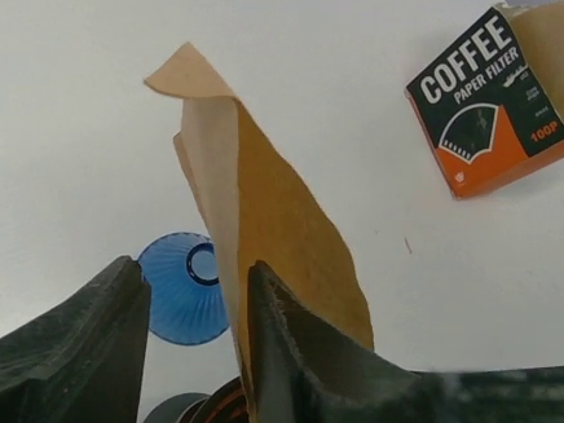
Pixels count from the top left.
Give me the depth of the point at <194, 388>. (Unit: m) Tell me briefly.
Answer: Close to 0.442 meters.
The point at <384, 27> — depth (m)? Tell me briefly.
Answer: The depth is 0.643 meters.
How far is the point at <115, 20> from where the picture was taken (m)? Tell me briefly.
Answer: Its depth is about 0.528 meters.
